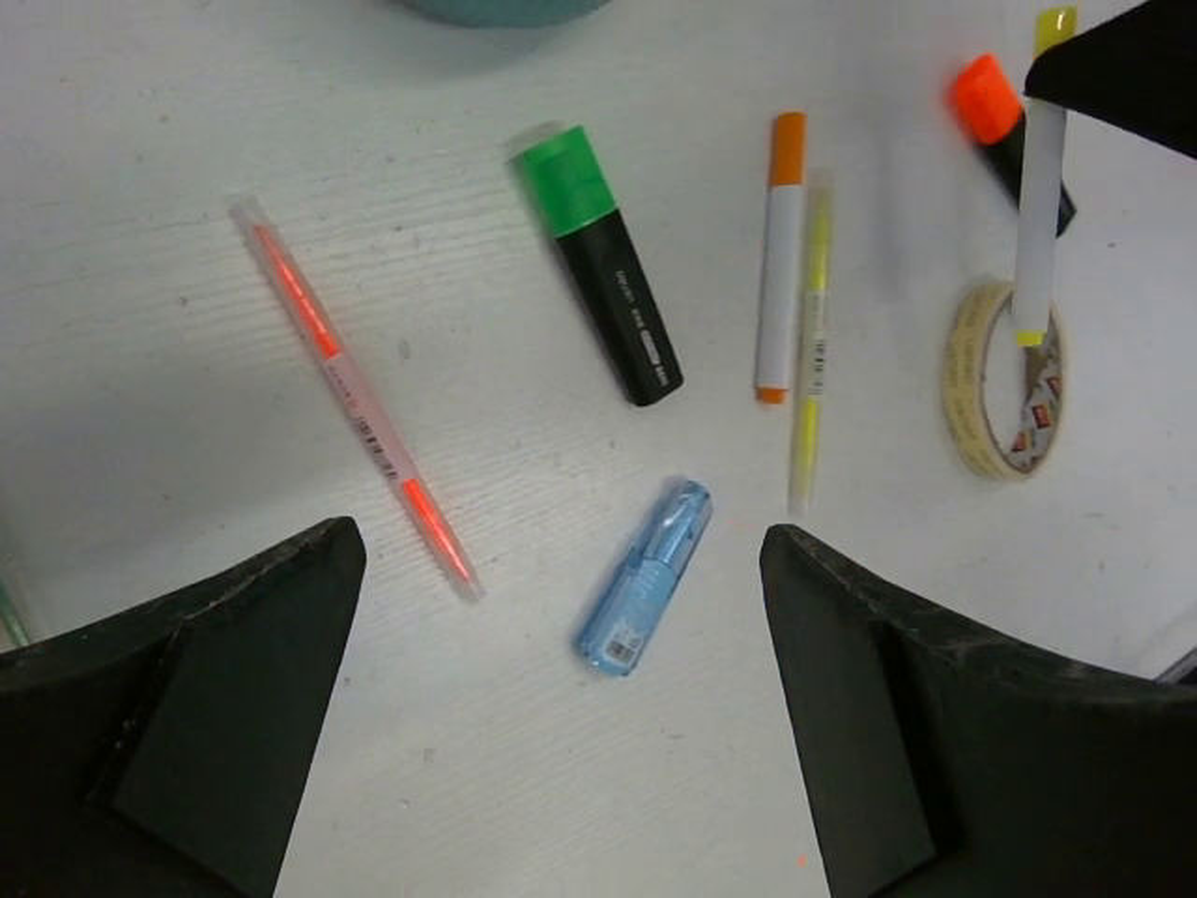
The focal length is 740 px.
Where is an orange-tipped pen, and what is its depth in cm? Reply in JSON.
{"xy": [780, 253], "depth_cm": 31.6}
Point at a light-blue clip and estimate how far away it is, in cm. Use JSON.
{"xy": [642, 603], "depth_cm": 29.6}
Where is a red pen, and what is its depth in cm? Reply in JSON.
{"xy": [352, 397], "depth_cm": 24.5}
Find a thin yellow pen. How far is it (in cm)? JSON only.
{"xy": [810, 356], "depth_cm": 32.8}
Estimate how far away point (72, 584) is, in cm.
22.0
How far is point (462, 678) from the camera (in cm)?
27.9
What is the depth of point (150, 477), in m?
0.226
